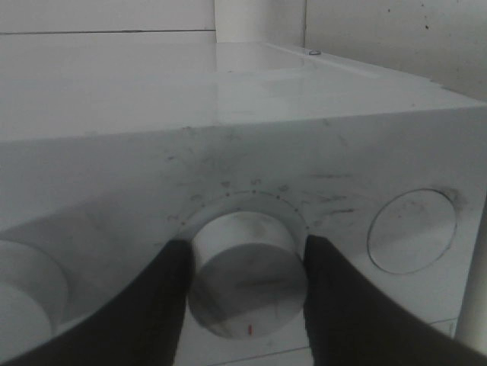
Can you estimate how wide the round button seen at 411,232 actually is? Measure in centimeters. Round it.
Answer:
4 cm
